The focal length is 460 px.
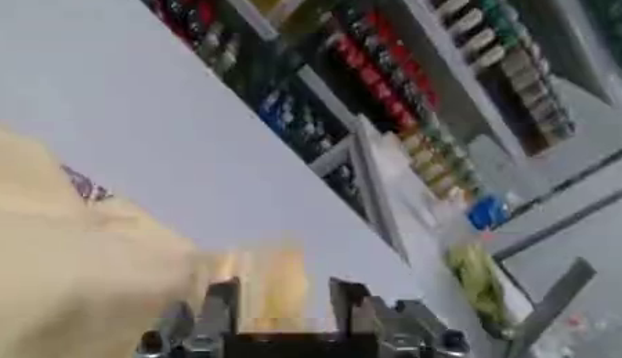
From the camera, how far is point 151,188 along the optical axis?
0.33 m

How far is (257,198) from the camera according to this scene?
0.47 m

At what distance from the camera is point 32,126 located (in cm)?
26.6

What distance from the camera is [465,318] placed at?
0.92 metres

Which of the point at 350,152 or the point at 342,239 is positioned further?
the point at 350,152

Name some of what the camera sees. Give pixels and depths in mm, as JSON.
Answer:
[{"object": "small label", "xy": [83, 187], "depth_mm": 275}]

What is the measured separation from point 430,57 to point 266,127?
49.47 inches

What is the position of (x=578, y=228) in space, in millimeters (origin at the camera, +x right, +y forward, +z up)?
(1623, 2967, -305)

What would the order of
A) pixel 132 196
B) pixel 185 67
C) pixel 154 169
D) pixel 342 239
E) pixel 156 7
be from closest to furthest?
pixel 132 196 < pixel 154 169 < pixel 185 67 < pixel 342 239 < pixel 156 7

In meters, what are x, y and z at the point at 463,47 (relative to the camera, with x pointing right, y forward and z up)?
(0.456, 1.433, 0.397)

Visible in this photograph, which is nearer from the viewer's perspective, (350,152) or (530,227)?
(350,152)

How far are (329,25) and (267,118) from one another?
1.214ft

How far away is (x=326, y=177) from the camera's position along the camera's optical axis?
1.56 metres

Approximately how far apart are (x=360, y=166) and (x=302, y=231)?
658 mm

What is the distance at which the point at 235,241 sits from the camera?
388 millimetres

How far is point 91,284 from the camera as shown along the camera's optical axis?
0.761 ft

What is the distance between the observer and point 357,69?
1395mm

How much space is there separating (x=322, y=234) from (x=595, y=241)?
2964mm
